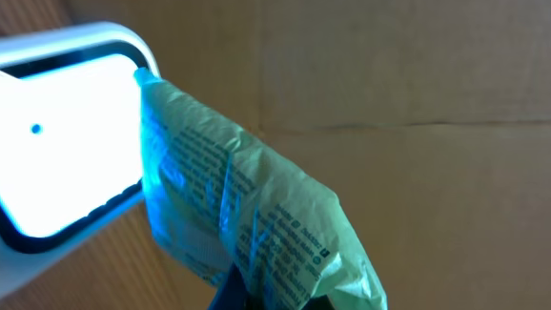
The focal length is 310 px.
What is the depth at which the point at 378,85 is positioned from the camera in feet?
0.682

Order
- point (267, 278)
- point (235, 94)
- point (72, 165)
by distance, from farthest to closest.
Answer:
point (235, 94), point (72, 165), point (267, 278)

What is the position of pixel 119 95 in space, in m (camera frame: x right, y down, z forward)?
(-0.073, -0.028, 0.142)

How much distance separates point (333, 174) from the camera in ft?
0.806

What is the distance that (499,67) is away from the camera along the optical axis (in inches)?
7.47

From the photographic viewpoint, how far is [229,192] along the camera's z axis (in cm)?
8.3

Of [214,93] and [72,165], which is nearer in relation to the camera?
[72,165]

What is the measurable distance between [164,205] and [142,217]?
204 millimetres

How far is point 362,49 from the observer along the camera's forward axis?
0.200 metres

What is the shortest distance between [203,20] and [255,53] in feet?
0.138

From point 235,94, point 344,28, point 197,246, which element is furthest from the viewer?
point 235,94

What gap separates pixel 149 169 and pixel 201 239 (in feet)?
0.097

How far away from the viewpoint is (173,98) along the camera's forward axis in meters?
0.101

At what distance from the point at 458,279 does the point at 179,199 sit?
275 mm

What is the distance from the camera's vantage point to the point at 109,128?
0.461 ft

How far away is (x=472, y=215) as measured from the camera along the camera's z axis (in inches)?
9.40

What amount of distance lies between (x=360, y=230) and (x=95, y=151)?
8.24 inches

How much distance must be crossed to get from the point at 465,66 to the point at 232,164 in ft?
0.588

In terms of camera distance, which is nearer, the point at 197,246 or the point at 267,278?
the point at 267,278

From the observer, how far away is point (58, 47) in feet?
0.381

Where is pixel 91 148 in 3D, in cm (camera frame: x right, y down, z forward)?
(-8.2, -0.3, 13.5)

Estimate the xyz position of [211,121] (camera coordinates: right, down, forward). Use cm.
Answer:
(-2.0, -1.0, 9.4)

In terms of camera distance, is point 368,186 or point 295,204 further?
point 368,186
